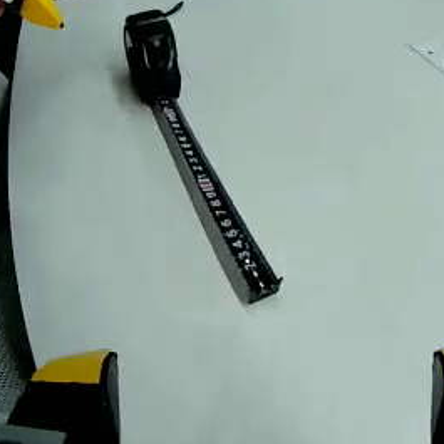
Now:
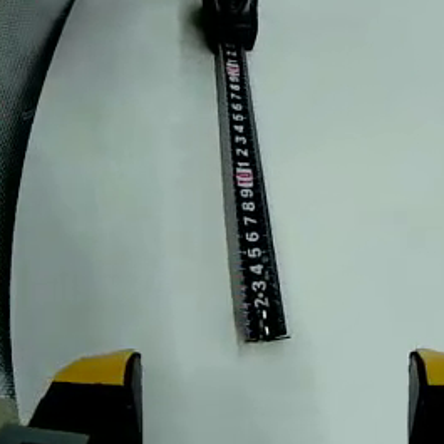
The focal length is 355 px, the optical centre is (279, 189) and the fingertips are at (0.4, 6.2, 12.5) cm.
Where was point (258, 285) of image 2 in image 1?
[243, 254]
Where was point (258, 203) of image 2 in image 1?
[223, 198]
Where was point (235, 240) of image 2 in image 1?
[215, 231]
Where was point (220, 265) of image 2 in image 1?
[208, 259]
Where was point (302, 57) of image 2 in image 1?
[221, 95]
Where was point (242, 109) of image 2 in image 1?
[187, 139]
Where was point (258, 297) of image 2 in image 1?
[246, 263]
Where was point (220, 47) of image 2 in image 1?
[155, 100]
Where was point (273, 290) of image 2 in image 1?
[257, 254]
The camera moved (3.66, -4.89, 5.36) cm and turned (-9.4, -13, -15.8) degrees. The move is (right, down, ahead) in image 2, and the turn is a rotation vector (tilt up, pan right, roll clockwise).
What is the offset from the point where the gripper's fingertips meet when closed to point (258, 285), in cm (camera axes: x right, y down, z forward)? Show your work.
Match in image 1: (243, 254)
Lens distortion: small
Without the rotation = (243, 254) rotated by (9.4, 13, 15.8) degrees = (315, 194)
Parallax in y = 194 - 285 = -91 px
Pixels from centre = 194 - 189 = 5 px
Depth = (focal length * move down - pixels from centre * move ahead) / parallax = (355 * (-4.89) - 5 * 5.36) / (-91) = (-1735.95 - 26.8) / (-91) = -1762.75 / (-91) = 19.4 cm
Right of the camera = (x - centre x) * depth / focal length = (258 - 279) * 19.4 / 355 = -1.1 cm
Down from the camera = (y - centre y) * depth / focal length = (285 - 189) * 19.4 / 355 = 5.2 cm
From the fingertips = (right, down, depth) - fingertips = (-1.1, 5.2, 19.4) - (0.4, 6.2, 12.5) = (-1.5, -1.0, 6.9) cm
Between the fingers? no
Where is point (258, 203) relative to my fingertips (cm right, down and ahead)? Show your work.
Match in image 1: (223, 198)
Lens distortion: small
Without the rotation = (223, 198) rotated by (9.4, 13, 15.8) degrees = (311, 136)
Parallax in y = 136 - 203 = -67 px
Pixels from centre = 136 - 189 = -53 px
Depth = (focal length * move down - pixels from centre * move ahead) / parallax = (355 * (-4.89) - (-53) * 5.36) / (-67) = (-1735.95 - (-284.08)) / (-67) = -1451.87 / (-67) = 21.7 cm
Right of the camera = (x - centre x) * depth / focal length = (258 - 279) * 21.7 / 355 = -1.3 cm
Down from the camera = (y - centre y) * depth / focal length = (203 - 189) * 21.7 / 355 = 0.9 cm
From the fingertips = (right, down, depth) - fingertips = (-1.3, 0.9, 21.7) - (0.4, 6.2, 12.5) = (-1.7, -5.3, 9.2) cm
Between the fingers? no
